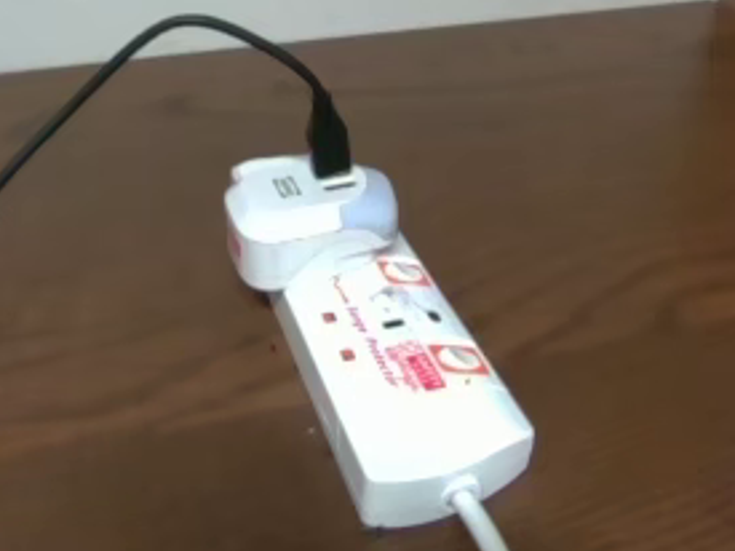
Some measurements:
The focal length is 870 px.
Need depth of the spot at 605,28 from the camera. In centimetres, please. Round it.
66
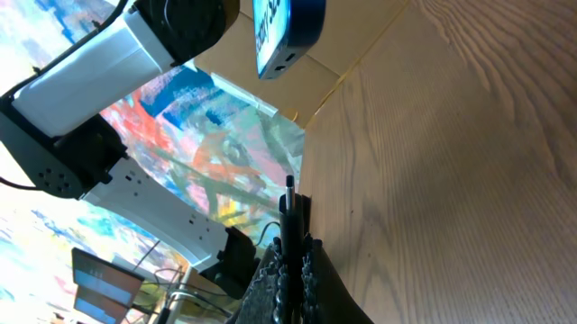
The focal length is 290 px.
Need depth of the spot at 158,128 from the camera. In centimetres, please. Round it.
105
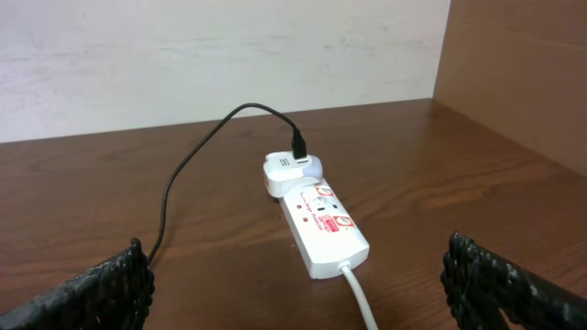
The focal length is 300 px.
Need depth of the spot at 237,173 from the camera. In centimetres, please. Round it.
44
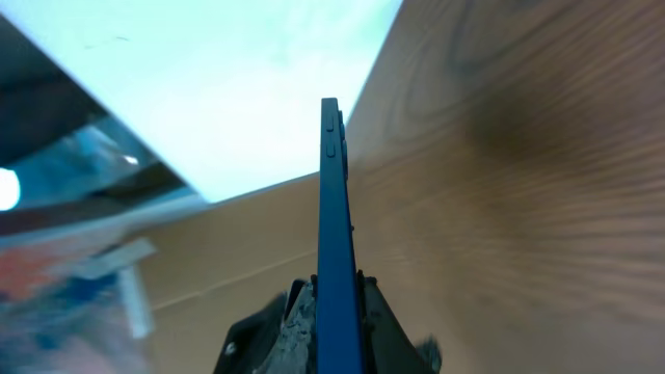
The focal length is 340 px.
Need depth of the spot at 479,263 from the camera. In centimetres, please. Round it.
39
